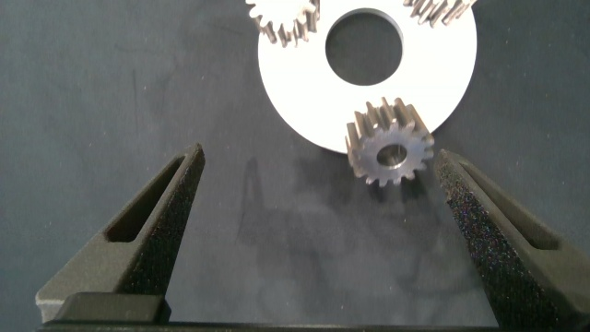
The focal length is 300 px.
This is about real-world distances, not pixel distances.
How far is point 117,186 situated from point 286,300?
14.5cm

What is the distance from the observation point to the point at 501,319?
0.083 metres

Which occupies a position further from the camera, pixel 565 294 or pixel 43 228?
pixel 43 228

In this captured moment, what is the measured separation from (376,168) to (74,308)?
133 mm

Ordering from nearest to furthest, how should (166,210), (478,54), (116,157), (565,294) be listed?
(565,294) → (166,210) → (478,54) → (116,157)

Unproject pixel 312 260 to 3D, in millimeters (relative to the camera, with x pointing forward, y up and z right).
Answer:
(206, -65, 12)

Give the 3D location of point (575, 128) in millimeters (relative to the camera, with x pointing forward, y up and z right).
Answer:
(189, 24, 179)

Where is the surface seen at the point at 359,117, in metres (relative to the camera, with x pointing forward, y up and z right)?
(0.165, 0.026, 0.035)

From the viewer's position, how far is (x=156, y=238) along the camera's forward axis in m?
0.082

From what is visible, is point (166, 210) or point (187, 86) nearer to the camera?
point (166, 210)

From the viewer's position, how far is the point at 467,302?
199 mm

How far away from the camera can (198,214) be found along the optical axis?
21.1cm

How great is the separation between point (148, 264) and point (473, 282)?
20.5 cm

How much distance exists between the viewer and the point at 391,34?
195mm

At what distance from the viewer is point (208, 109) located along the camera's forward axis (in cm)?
20.7

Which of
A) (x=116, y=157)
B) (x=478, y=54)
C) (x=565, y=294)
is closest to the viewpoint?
(x=565, y=294)

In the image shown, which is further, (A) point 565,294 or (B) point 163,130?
(B) point 163,130

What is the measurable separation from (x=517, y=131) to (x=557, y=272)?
154mm

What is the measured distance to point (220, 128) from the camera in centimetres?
20.7

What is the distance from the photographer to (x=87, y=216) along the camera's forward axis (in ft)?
0.713

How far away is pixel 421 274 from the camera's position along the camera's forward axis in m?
0.201

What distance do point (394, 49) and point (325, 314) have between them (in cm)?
18.5

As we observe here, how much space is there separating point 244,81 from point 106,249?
153 millimetres
